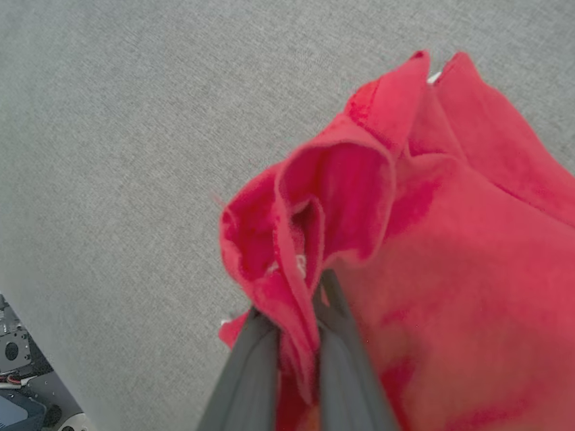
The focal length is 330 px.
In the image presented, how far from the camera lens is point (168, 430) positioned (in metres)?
0.186

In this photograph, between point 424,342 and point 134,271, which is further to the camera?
point 134,271

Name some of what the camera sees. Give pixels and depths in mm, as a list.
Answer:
- garment (467, 268): 137 mm

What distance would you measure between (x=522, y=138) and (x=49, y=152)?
11.06 inches

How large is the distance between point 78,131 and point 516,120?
25.3 centimetres

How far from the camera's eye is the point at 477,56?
161mm

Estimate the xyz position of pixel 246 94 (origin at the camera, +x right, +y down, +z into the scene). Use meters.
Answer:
(-0.023, -0.068, 0.185)

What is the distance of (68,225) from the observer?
21.5cm

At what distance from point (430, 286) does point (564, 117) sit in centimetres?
10.3

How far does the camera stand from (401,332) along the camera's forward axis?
14.0 cm

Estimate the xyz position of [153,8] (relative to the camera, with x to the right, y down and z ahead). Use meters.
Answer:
(-0.088, -0.137, 0.212)

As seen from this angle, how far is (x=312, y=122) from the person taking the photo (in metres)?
0.173

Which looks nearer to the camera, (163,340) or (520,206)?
(520,206)

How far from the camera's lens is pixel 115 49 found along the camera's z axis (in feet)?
0.704

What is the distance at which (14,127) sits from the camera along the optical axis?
23.9cm

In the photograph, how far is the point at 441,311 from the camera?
0.453 feet
